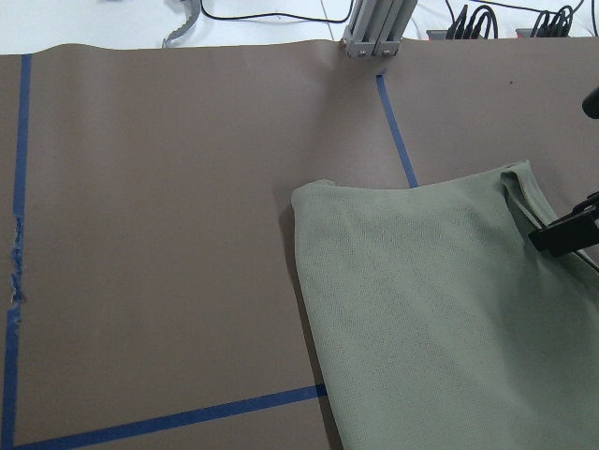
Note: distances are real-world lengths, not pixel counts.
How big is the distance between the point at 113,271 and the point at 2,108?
8.63 inches

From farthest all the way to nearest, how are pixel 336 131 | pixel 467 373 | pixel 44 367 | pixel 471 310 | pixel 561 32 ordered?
pixel 561 32
pixel 336 131
pixel 471 310
pixel 467 373
pixel 44 367

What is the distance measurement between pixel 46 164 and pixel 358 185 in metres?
0.318

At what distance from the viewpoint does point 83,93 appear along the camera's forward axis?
469mm

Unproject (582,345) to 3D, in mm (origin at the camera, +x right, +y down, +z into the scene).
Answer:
(281, 117, 432)

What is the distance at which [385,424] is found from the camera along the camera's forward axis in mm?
372

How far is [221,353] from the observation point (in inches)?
14.96

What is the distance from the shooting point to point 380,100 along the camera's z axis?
1.734 feet

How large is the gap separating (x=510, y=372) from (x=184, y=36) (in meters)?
0.624

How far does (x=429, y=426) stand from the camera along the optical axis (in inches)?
14.91

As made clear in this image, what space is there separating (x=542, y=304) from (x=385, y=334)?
0.571ft

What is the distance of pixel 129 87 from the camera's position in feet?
1.578

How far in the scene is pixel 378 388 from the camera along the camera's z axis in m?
0.384

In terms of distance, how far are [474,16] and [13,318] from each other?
2.451 ft

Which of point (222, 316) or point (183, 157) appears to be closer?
point (222, 316)

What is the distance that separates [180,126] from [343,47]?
0.774ft

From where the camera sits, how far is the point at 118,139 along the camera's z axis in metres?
0.452

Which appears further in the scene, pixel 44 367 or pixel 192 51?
pixel 192 51

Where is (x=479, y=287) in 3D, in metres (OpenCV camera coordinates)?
(0.183, 0.061, 0.443)

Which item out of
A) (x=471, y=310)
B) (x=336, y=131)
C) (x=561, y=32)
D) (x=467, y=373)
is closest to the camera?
(x=467, y=373)

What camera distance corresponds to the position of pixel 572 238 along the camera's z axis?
0.429 metres

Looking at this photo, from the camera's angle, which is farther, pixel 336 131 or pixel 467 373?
pixel 336 131

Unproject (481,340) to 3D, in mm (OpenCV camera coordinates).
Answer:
(175, 109, 419)
